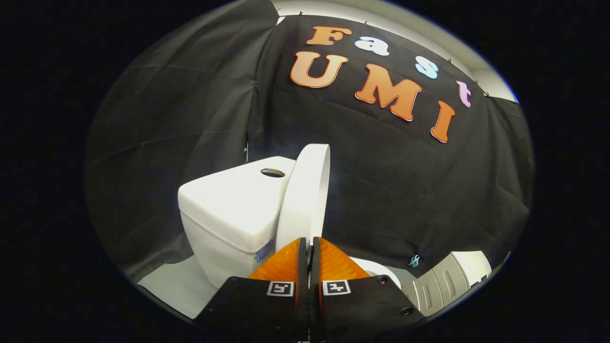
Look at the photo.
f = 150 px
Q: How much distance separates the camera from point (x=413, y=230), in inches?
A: 40.3 inches.
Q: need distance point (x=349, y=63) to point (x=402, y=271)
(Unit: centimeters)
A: 215.1 centimeters.
